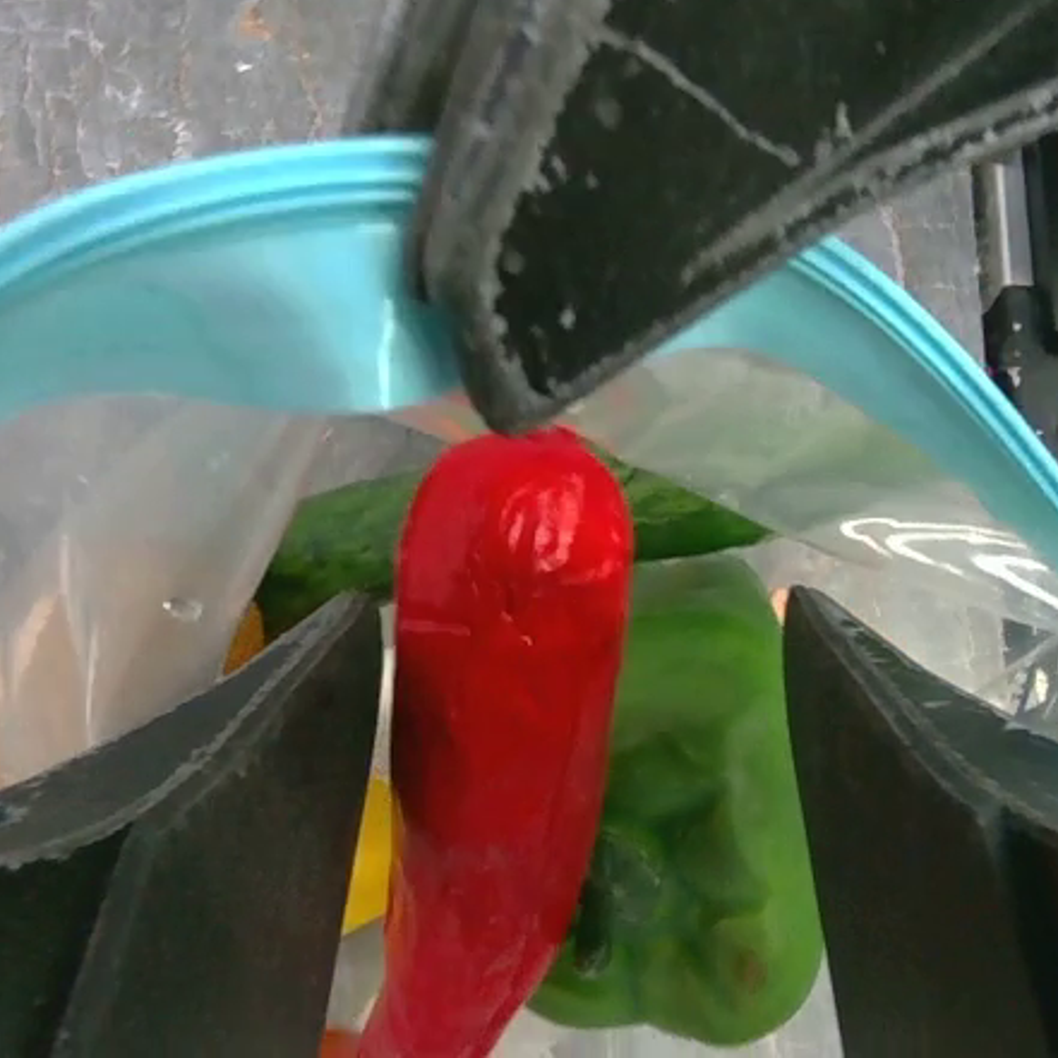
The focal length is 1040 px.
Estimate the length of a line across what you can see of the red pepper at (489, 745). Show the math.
Real size ≈ 2.8 cm
Opposite edges: (392, 738), (608, 755)
Apparent size = √((608 − 392)² + (755 − 738)²) = 217 px
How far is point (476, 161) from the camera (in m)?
0.048
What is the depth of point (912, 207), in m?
0.367
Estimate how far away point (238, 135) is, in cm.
35.7
